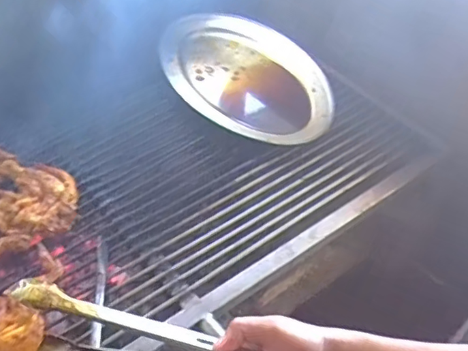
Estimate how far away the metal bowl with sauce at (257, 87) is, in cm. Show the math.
Edges: (162, 35), (332, 121)
Physical span ≈ 33.4 cm
Span in the image = √((332 − 162)² + (121 − 35)²) = 191 px
Focal length ≈ 510 px
Distance from the camera = focal length × physical span ÷ span in the image = 510 × 33.4 ÷ 191 = 89.2 cm
